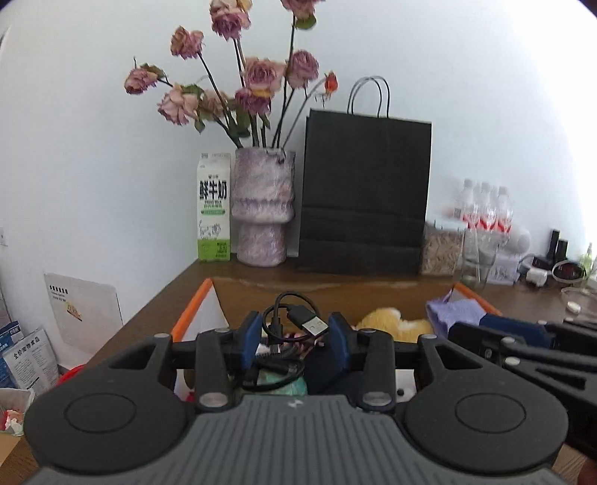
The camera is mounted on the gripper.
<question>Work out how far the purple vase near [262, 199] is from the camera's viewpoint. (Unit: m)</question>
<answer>About 0.526 m.</answer>
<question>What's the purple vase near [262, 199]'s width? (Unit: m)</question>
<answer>The purple vase near [262, 199]: about 0.126 m.</answer>
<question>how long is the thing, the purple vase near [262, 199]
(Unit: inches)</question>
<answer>Probably 9.4 in.</answer>
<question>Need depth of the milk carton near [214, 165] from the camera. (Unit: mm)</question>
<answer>About 547 mm from the camera.</answer>
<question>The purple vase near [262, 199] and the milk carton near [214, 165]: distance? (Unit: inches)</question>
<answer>They're about 5.2 in apart.</answer>
